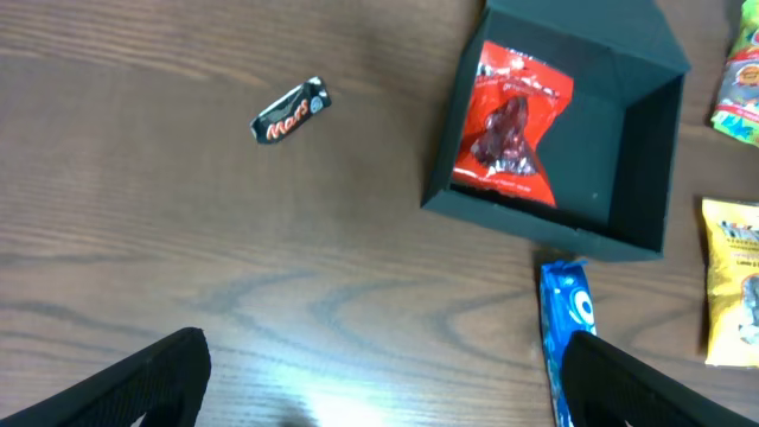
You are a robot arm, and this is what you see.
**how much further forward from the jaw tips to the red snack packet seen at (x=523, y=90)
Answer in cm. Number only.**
31

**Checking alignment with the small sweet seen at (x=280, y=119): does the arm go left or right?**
left

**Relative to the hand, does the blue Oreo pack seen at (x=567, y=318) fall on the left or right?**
right

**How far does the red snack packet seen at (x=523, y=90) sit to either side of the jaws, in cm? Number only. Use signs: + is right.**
+13

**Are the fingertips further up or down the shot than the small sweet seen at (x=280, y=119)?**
down

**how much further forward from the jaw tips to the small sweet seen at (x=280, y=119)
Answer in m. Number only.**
0.29

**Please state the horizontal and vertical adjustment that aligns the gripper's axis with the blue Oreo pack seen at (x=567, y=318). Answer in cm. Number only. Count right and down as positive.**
(+17, +16)

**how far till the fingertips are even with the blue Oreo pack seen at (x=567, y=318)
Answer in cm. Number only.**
20

